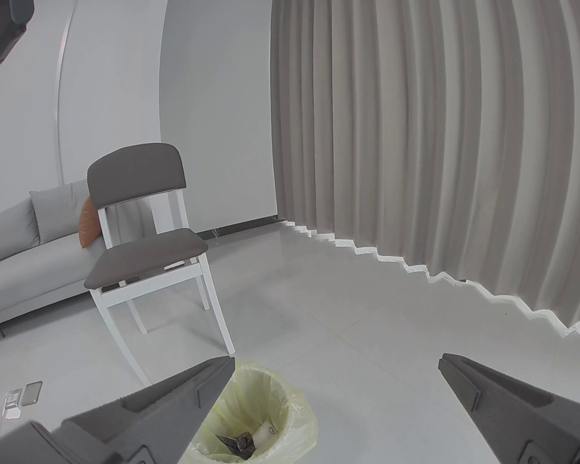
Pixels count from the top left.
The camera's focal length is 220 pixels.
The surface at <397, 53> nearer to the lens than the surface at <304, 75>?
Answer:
Yes.
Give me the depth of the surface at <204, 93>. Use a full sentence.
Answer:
The surface at <204, 93> is at a depth of 6 ft.
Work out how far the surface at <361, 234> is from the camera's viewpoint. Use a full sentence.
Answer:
The image puts the surface at <361, 234> at a depth of 5 ft.
